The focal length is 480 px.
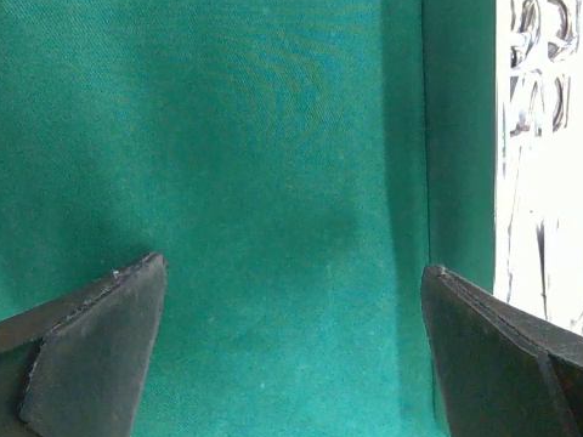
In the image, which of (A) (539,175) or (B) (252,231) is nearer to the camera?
(B) (252,231)

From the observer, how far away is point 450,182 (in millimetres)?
169

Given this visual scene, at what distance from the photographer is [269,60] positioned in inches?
5.75

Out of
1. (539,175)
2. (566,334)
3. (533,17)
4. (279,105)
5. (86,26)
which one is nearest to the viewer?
(566,334)

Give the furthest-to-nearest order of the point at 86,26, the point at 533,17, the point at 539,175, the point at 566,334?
the point at 539,175
the point at 533,17
the point at 86,26
the point at 566,334

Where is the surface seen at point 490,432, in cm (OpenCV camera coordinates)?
(4.0, 4.4, 9.6)

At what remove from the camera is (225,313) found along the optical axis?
0.165 meters

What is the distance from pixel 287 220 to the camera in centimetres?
16.4

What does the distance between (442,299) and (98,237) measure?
101 mm

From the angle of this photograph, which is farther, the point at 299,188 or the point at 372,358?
the point at 372,358

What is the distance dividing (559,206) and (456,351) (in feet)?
0.413

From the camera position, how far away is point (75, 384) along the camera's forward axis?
9.2cm

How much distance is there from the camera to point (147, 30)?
13.2 centimetres

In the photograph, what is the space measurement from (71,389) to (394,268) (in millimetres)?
126

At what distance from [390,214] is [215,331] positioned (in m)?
0.077

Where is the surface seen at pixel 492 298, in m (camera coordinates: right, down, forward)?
(0.047, 0.019, 0.111)

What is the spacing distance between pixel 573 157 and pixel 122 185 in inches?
7.25

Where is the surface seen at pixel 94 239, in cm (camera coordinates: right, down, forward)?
(-5.9, 0.6, 14.2)

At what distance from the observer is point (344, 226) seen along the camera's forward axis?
0.172 m

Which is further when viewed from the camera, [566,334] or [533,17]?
[533,17]

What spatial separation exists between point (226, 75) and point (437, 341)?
99 mm

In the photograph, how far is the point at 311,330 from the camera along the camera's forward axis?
180mm

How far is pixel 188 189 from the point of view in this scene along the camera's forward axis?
14.8 cm
